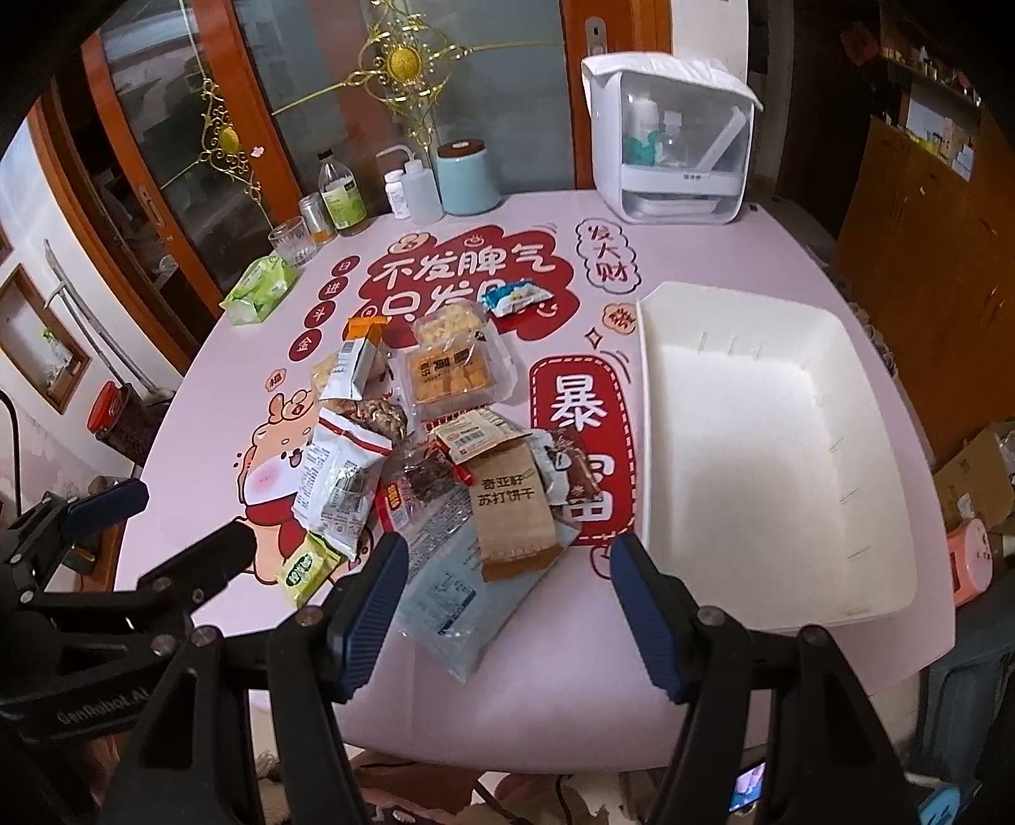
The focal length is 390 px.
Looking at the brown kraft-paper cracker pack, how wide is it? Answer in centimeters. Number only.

5.9

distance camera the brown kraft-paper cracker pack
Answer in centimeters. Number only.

28.9

